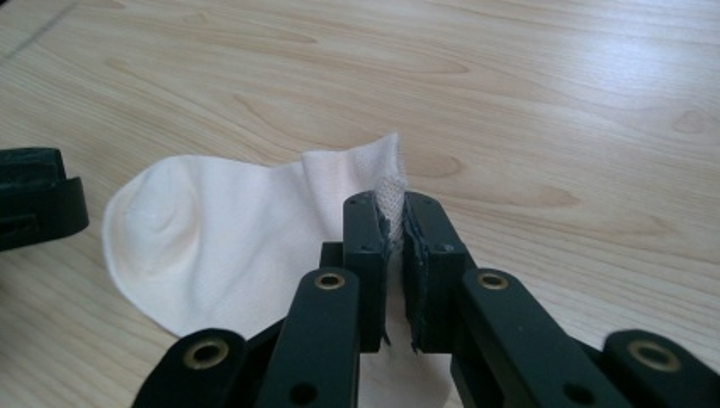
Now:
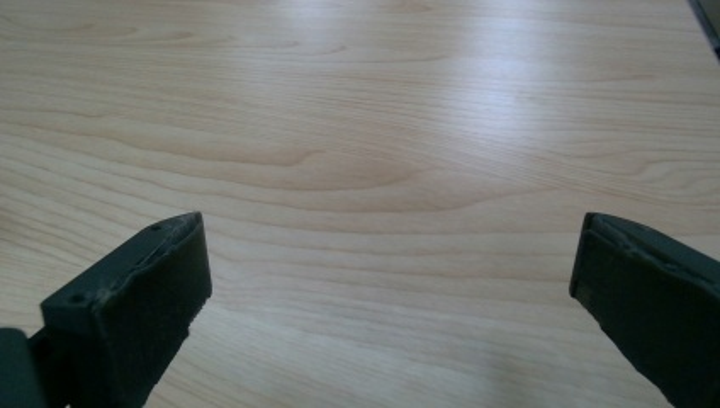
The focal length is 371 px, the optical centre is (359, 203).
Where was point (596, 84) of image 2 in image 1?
out of view
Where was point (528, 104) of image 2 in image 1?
out of view
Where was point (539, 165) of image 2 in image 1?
out of view
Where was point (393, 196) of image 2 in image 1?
out of view
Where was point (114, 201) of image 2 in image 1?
out of view
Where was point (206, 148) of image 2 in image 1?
out of view
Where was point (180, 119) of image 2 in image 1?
out of view
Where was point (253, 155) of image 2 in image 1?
out of view
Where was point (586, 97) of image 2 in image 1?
out of view
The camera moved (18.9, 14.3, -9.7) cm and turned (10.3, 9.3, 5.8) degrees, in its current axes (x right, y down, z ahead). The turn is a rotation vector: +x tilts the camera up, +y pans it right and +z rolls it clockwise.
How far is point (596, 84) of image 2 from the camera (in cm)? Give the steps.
Same point in image 1: out of view, so can't triangulate
Depth by eye ≈ 20.2 cm
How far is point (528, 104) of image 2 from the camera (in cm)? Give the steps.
Same point in image 1: out of view, so can't triangulate
Depth by eye ≈ 19.5 cm
